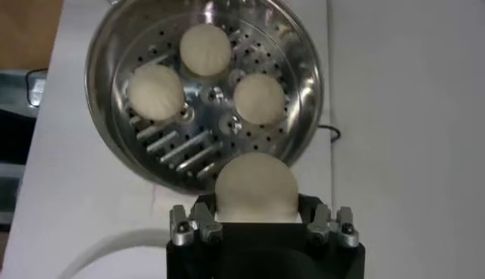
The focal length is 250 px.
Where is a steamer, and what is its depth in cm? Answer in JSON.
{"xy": [302, 56], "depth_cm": 35.1}
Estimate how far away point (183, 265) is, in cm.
13.1
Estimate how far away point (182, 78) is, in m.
0.380
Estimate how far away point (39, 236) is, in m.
0.432
